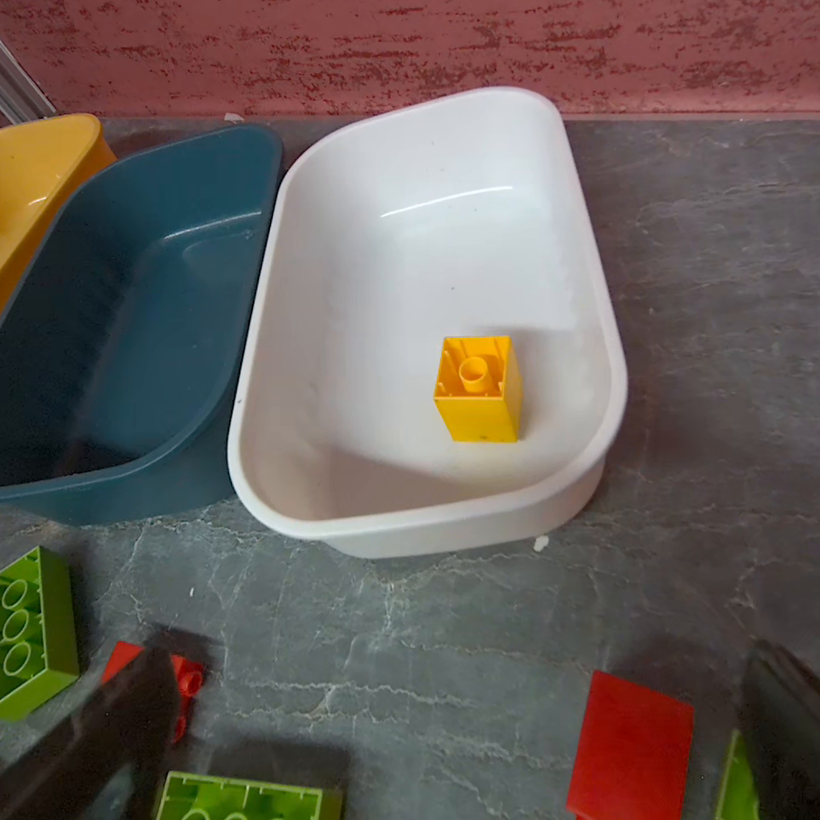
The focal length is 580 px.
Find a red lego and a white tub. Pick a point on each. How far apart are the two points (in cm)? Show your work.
Red lego: at (626, 796), depth ≈ 17.3 cm
White tub: at (433, 238), depth ≈ 37.0 cm
Difference across the image ≈ 20.4 cm
Depth difference = 37.0 - 17.3 = 19.7 cm
Distance = √(difference across the image² + depth difference²) = √(20.4² + 19.7²) = 28.4 cm
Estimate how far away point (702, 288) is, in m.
0.302
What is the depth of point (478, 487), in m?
0.268
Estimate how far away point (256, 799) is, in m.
0.212
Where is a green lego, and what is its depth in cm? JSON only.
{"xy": [30, 654], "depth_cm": 25.9}
